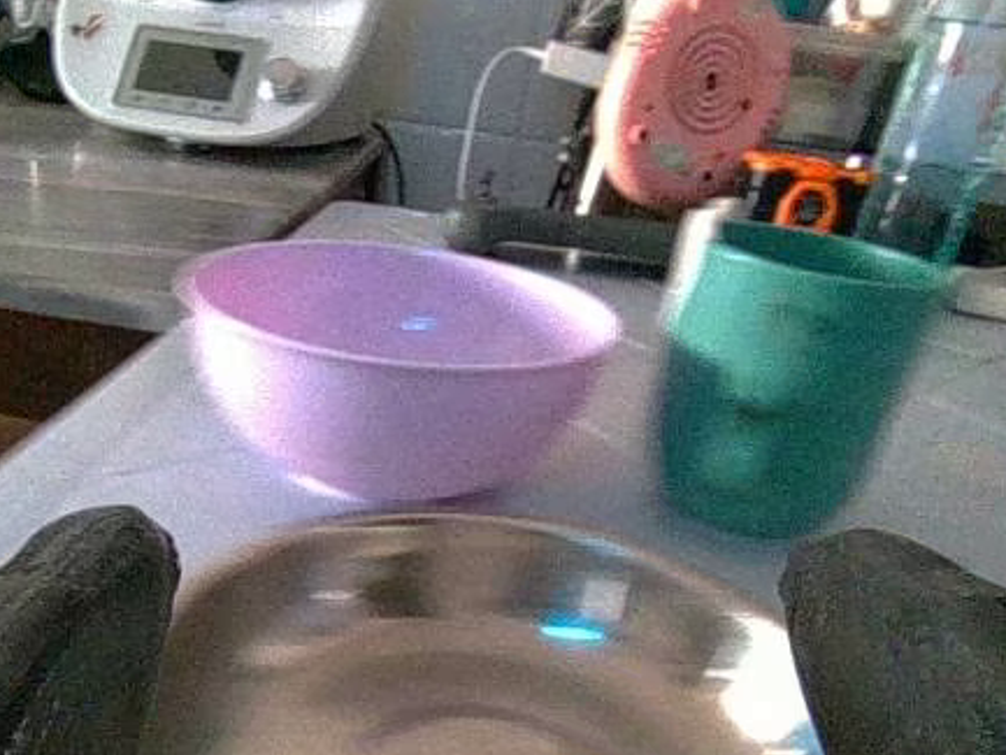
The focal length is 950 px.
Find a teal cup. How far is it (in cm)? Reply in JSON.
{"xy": [795, 328], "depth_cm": 26.6}
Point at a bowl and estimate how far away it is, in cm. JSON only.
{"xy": [393, 370], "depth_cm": 24.2}
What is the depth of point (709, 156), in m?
0.621
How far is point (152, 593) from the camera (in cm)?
9.2
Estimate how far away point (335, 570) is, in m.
0.232
